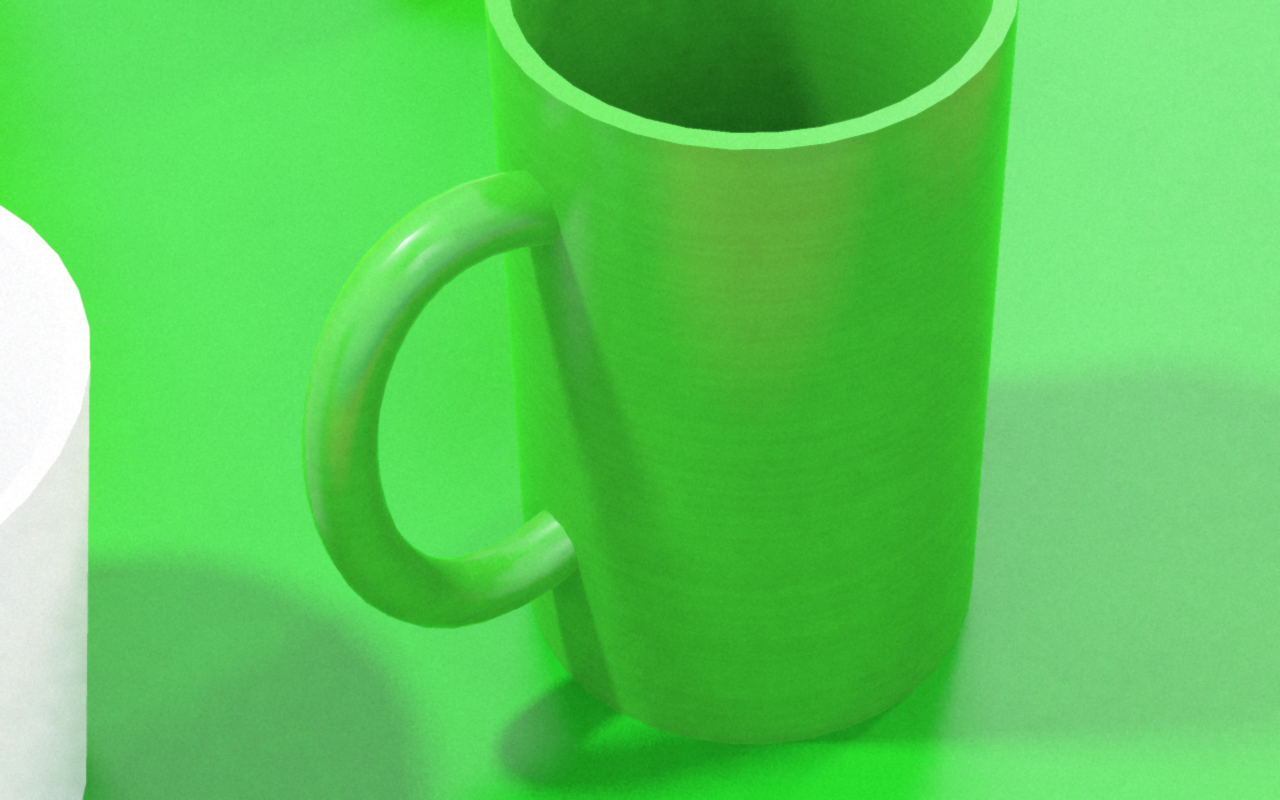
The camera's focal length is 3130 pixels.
Q: The point at (621, 575) — depth? [millimetres]
A: It's about 437 mm away.
Q: camera to the mug at (709, 351) distance pls
[millimetres]
A: Roughly 399 mm from the viewpoint.
Q: I'd like the distance from the camera to the point at (878, 9). [millimetres]
A: The depth is 433 mm.
Q: Using depth, how far is the point at (71, 670) from the point at (583, 223)? [millimetres]
A: Roughly 95 mm.
Q: From the mug at (709, 351), how far is the point at (54, 570)? [millimetres]
A: Straight line: 88 mm.
Q: Has the point at (986, 42) got more than 570 mm of space between it and the camera? Yes or no?
A: No.
Q: How far off is the point at (54, 570) from whoever took this picture? [millimetres]
A: 398 mm from the camera.
Q: What is the Euclidean distance between the point at (986, 42) and the point at (621, 575)? [millimetres]
A: Best guess: 96 mm.
